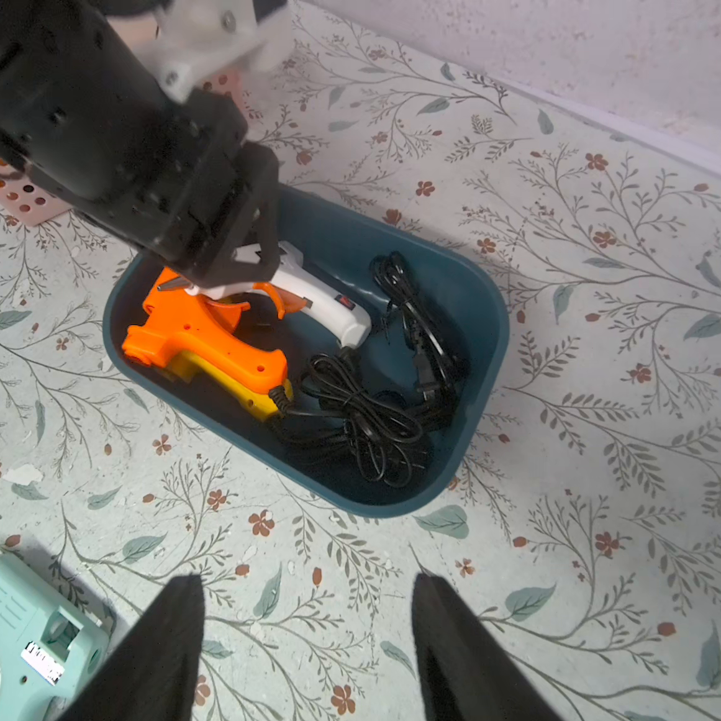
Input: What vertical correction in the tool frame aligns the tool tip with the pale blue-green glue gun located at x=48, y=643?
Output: down by 17 centimeters
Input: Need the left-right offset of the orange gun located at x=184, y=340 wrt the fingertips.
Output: left by 8 centimeters
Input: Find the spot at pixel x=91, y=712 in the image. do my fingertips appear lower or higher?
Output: higher
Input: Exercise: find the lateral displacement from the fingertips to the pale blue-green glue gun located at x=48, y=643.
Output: left by 16 centimeters
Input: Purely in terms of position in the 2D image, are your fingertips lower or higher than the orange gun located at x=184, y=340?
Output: lower
